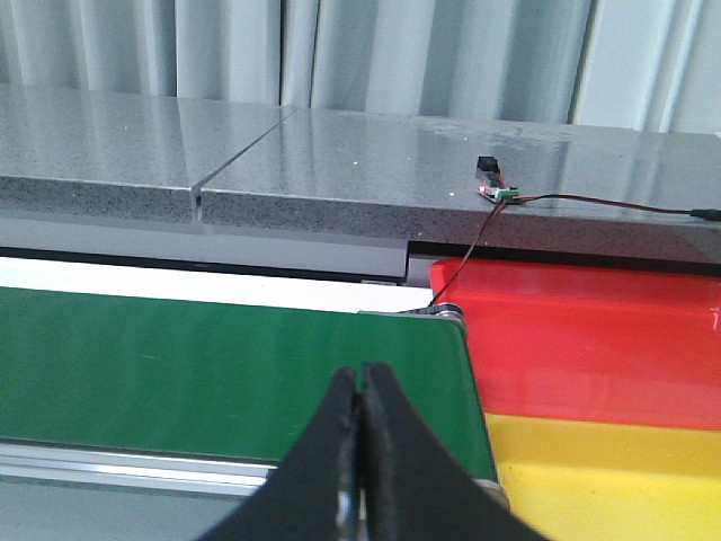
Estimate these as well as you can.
Input: Is the point at x=122, y=420 nearer to the camera than the point at x=532, y=71, or the other way round?
[a] the point at x=532, y=71
[b] the point at x=122, y=420
Output: [b]
Input: For this image, determine the depth of the point at x=704, y=448.
[a] 35.6 centimeters
[b] 62.5 centimeters
[c] 109.8 centimeters
[d] 192.8 centimeters
Output: [a]
Input: If I drew a straight line from the point at x=704, y=448 to the point at x=480, y=366, how long would it be?
[a] 7.7 centimeters
[b] 34.7 centimeters
[c] 16.3 centimeters
Output: [c]
Input: Estimate how far from the lens the point at x=553, y=342 is.
[a] 78.9 centimeters
[b] 51.2 centimeters
[c] 121.7 centimeters
Output: [b]
Input: Could you estimate how far the point at x=480, y=366 is from the camera?
[a] 46.4 centimeters
[b] 24.1 centimeters
Output: [a]
Input: Using depth, how far is the point at x=532, y=71 from the point at x=635, y=85?
[a] 19.9 centimeters
[b] 40.5 centimeters
Output: [a]
Input: Could you tell me how far apart the point at x=482, y=163 and the point at x=553, y=342 really are?
[a] 27.7 centimeters
[b] 13.2 centimeters
Output: [a]
Input: Depth to the point at x=482, y=163, please.
[a] 23.9 centimeters
[b] 41.1 centimeters
[c] 70.6 centimeters
[d] 121.1 centimeters
Output: [c]
